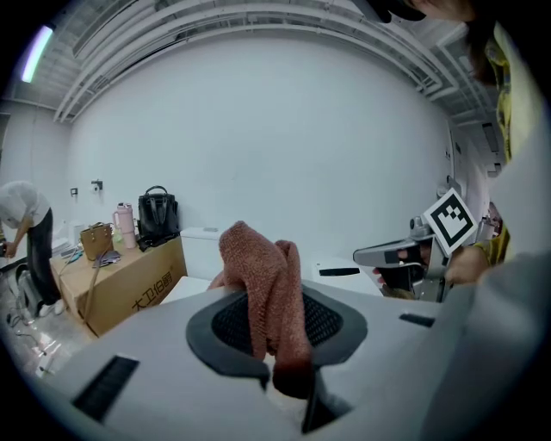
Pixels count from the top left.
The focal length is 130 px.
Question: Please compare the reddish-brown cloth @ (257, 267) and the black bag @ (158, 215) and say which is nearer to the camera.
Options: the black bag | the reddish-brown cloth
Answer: the reddish-brown cloth

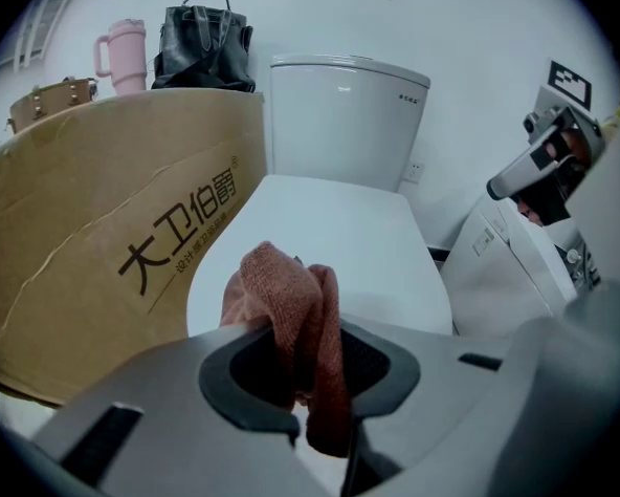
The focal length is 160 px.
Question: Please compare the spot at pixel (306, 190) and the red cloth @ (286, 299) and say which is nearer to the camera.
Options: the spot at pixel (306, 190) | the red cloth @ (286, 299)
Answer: the red cloth @ (286, 299)

